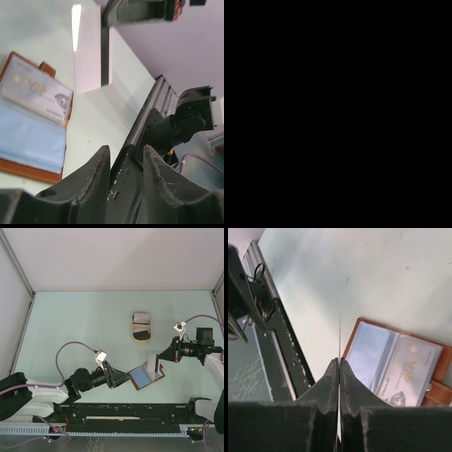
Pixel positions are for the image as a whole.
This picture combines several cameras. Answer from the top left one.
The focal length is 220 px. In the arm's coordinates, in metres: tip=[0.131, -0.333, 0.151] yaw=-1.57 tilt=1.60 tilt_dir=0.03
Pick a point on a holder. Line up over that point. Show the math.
Holder: pixel (20, 123)
Where the gripper would land: (23, 207)
Gap right in the picture ≈ -0.037 m
Gap up in the picture ≈ 0.085 m
Picture right, in the arm's axes = (cos(yaw), sin(yaw)) = (cos(-1.57), sin(-1.57)) = (0.001, -1.000)
Picture up, in the arm's axes = (-sin(yaw), cos(yaw)) = (1.000, 0.001)
Move = gap right × picture right + gap up × picture up = -0.037 × (0.001, -1.000) + 0.085 × (1.000, 0.001) = (0.085, 0.037) m
New position = tip + move = (0.131, -0.333) + (0.085, 0.037) = (0.216, -0.296) m
Distance to move = √(0.085² + 0.037²) = 0.093 m
Lined up to begin with (within 0.02 m)? 0.093 ≥ 0.02, so no
